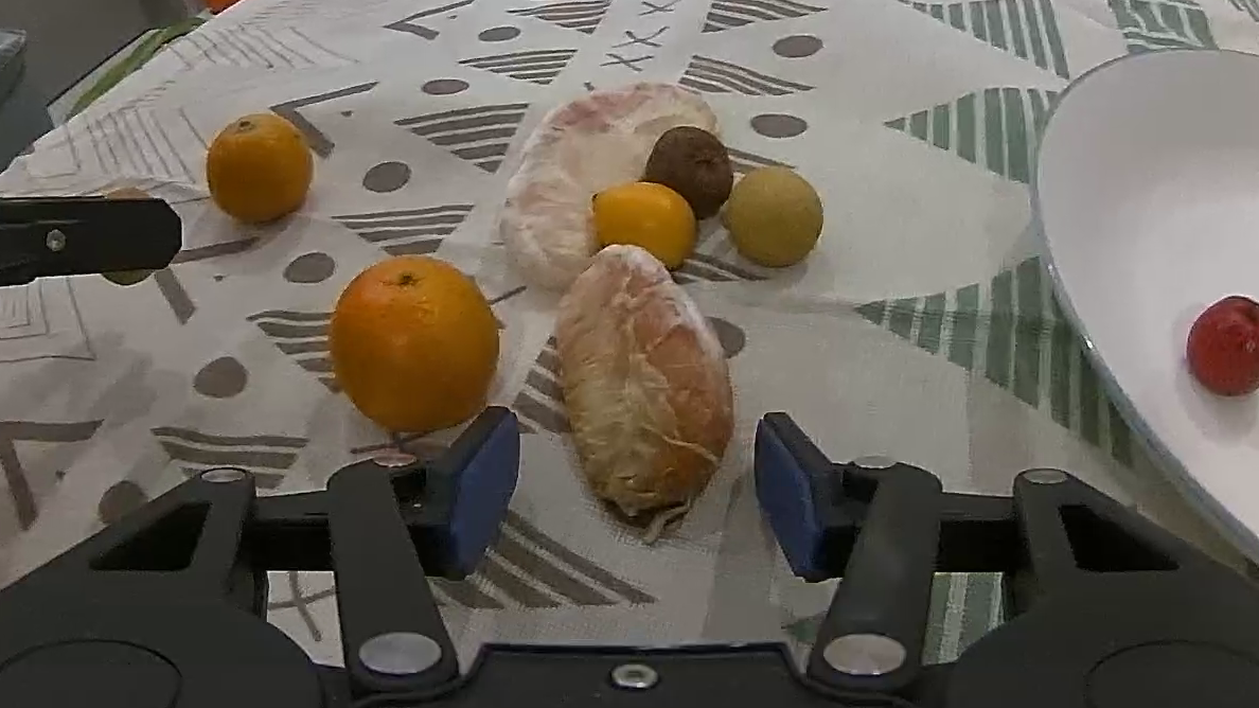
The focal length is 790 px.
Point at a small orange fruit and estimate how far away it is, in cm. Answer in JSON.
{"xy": [413, 333], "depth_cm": 16.9}
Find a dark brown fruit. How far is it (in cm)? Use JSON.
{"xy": [691, 161], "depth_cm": 22.4}
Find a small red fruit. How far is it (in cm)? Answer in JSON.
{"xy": [1233, 338], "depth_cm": 14.8}
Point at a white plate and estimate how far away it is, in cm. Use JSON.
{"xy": [1191, 180], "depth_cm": 20.2}
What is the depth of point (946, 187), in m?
0.228
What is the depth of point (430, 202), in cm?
25.4
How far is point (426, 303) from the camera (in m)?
0.172
